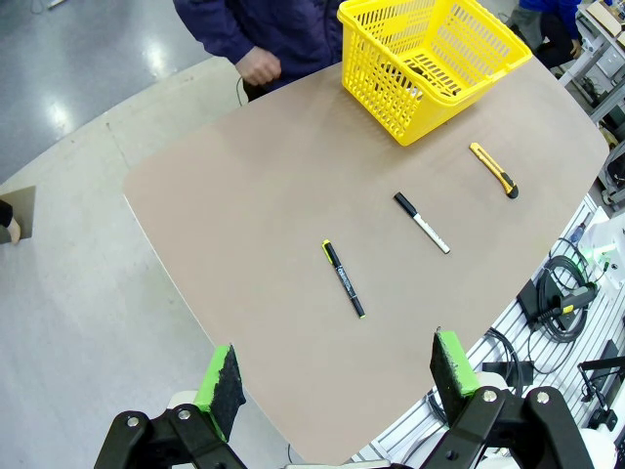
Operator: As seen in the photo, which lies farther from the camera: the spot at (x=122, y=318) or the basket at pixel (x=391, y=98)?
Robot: spot at (x=122, y=318)
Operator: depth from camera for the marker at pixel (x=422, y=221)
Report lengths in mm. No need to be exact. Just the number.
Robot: 594
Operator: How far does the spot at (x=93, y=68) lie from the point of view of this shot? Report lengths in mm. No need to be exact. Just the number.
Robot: 1677
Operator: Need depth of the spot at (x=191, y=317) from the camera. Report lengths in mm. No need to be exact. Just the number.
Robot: 1333
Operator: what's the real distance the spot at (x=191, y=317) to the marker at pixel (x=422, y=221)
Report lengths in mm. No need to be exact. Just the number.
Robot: 1054
